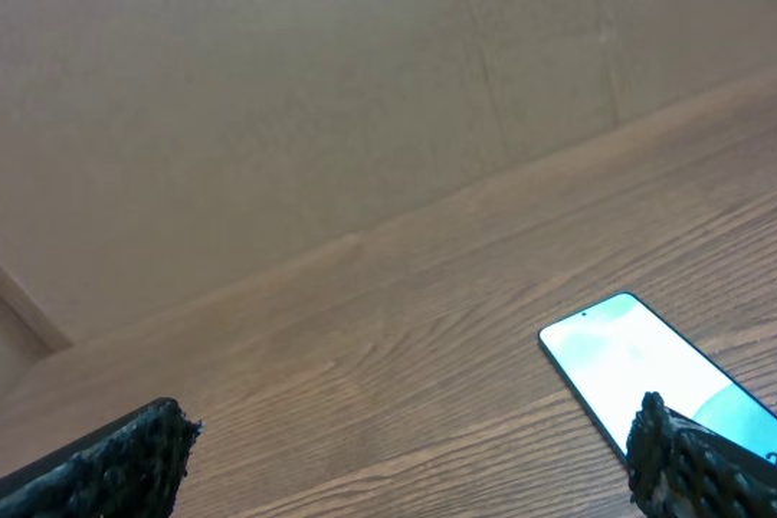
- fingertip distance (the phone): 236 mm.
